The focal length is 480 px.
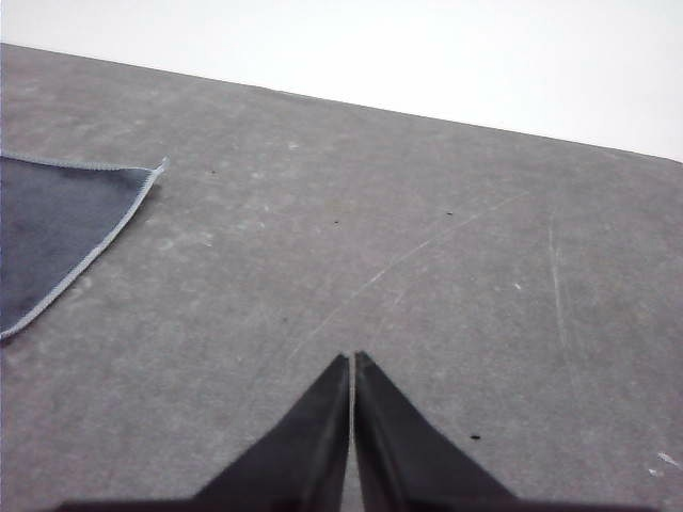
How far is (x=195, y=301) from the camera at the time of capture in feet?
0.995

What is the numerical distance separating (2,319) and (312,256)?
0.631 feet

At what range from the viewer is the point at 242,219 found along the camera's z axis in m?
0.393

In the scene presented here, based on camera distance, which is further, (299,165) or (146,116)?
(146,116)

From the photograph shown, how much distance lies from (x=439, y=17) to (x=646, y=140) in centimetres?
34.1

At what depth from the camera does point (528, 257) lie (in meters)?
0.408

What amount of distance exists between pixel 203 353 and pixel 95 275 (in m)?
0.100

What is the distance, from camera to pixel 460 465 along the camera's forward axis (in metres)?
0.075

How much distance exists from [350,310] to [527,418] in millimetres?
122

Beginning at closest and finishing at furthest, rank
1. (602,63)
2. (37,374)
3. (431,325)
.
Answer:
1. (37,374)
2. (431,325)
3. (602,63)

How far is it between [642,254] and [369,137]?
32.1 cm

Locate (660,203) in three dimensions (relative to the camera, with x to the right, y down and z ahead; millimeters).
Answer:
(353, -59, 554)

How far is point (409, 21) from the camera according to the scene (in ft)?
2.089

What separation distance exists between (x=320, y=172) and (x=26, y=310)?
28.9 centimetres

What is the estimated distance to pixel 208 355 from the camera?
26.9cm

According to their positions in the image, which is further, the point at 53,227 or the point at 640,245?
the point at 640,245

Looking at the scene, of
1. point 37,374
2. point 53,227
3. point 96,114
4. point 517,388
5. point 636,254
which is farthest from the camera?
point 96,114

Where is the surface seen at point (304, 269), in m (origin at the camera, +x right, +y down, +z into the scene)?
(-0.033, 0.011, 0.349)

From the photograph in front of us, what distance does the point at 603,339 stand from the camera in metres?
0.331

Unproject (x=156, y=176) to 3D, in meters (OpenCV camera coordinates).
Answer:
(-0.159, -0.064, 0.397)

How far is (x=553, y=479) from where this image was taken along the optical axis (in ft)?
0.772

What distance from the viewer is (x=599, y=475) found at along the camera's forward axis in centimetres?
24.1

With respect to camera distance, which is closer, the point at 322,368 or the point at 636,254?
the point at 322,368
